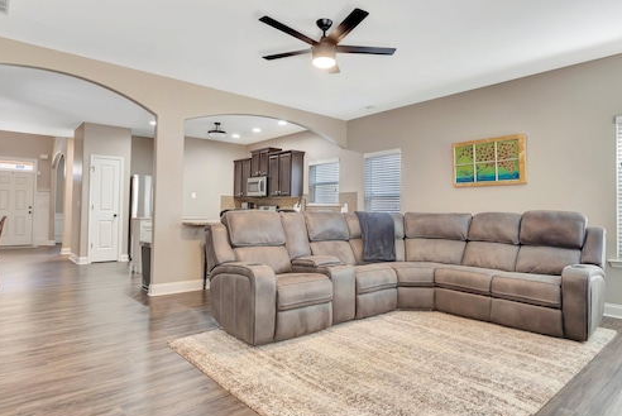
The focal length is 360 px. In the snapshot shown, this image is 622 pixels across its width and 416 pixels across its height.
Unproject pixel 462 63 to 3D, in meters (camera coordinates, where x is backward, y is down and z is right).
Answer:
(-4.06, -1.66, 1.75)

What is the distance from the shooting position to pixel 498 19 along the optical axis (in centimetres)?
309

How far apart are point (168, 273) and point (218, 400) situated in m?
3.00

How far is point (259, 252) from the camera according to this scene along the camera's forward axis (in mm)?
3680

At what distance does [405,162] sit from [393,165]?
10.3 inches

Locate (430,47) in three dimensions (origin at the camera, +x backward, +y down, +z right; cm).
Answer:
(-368, -166, 125)

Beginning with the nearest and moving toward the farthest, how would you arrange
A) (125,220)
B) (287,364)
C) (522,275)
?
(287,364) < (522,275) < (125,220)

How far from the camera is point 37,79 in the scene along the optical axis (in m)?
5.16

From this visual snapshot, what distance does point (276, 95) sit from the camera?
213 inches

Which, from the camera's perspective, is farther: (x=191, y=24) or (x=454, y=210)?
(x=454, y=210)

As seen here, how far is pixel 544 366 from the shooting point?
2449 millimetres

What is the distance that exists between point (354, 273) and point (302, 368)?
126cm

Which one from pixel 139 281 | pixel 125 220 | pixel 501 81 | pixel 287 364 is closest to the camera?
pixel 287 364

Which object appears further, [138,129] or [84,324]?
[138,129]

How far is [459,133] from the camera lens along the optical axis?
16.4ft

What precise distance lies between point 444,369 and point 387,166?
4051 mm

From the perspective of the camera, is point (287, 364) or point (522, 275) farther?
point (522, 275)

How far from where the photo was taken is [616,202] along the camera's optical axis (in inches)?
142

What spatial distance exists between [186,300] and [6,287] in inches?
102

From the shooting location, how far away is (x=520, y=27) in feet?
10.5

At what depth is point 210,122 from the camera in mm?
7328

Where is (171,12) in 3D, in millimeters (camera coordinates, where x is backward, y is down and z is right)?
(-3213, -1673, -1177)

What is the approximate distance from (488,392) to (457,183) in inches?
133
